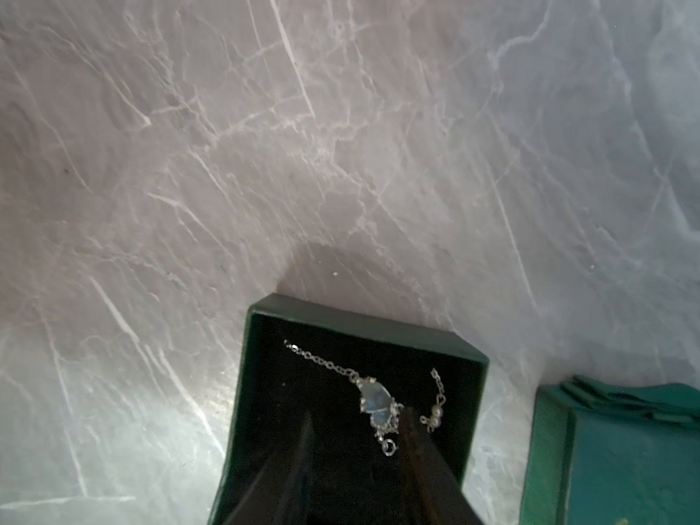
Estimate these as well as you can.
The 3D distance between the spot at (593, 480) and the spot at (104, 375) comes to 0.203 m.
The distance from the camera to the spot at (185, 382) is 0.129 m.
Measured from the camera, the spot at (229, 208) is 0.127 m away.
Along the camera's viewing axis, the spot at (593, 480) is 0.115 m out.
